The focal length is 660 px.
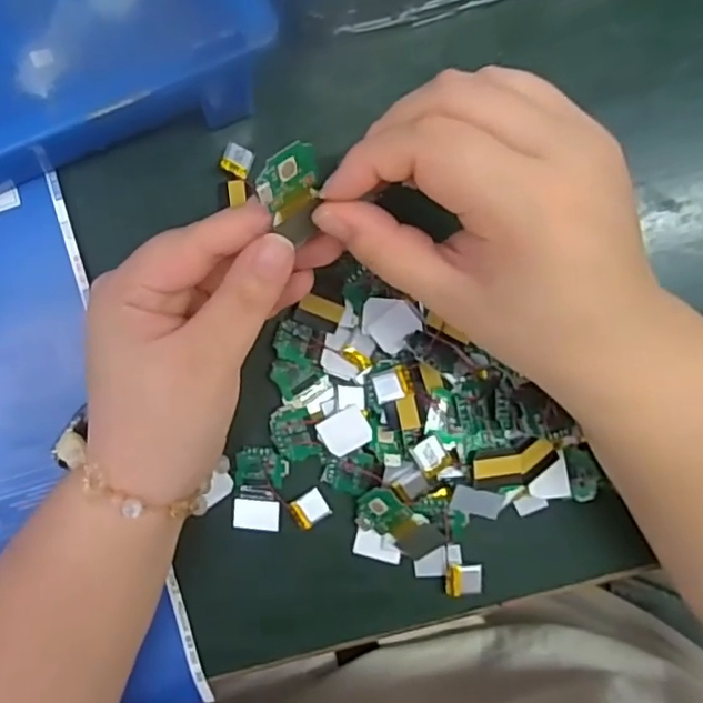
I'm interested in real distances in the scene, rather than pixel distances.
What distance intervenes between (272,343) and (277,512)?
0.081 m

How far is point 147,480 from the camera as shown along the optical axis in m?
0.241

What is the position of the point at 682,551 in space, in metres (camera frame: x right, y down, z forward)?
(0.124, 0.077, 0.308)

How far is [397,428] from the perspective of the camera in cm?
31.3

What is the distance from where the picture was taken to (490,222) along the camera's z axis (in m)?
0.214

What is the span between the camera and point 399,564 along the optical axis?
1.093 ft

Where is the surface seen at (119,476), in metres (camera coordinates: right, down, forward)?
(-0.090, 0.047, 0.241)

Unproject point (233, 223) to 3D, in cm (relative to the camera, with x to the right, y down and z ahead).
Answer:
(-4.4, -4.6, 22.8)

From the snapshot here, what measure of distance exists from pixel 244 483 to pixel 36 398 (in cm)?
11.2

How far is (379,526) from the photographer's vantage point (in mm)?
324

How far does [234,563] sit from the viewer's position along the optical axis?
320 millimetres

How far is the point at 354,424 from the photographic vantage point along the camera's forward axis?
31.1 centimetres

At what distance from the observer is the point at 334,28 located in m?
0.295

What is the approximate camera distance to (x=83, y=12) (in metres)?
0.284

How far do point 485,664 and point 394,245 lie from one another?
24.3 centimetres
